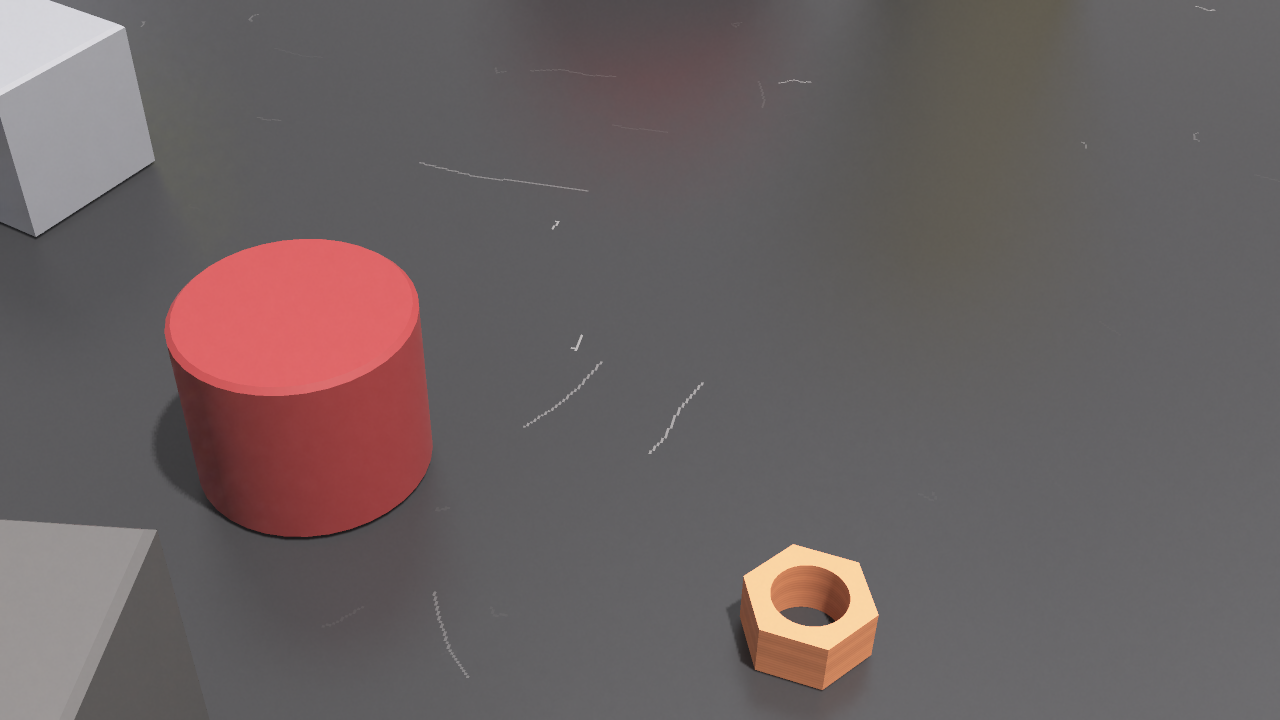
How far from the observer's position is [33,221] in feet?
0.88

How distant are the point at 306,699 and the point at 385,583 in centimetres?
2.1

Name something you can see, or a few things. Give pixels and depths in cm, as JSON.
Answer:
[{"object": "nut", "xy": [817, 591], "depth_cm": 20.4}]

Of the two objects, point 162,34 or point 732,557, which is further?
point 162,34

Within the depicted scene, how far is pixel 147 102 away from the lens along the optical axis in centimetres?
30.6

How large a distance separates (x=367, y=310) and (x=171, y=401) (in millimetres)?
47

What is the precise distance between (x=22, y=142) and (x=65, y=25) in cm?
2.5

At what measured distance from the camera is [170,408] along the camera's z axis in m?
0.24

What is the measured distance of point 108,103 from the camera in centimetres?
27.3

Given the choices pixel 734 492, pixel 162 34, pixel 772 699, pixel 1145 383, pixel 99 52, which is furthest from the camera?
pixel 162 34

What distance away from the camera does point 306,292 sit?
21.2 cm

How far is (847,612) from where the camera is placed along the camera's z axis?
19.5 cm

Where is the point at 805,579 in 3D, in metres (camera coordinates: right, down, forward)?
(0.023, 0.030, 0.203)

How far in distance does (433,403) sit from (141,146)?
0.298 ft

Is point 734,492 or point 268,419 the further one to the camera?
point 734,492

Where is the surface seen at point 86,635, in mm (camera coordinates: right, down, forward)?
(-47, 23, 127)

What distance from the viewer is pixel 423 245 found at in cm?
27.0

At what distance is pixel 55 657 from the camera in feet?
0.41
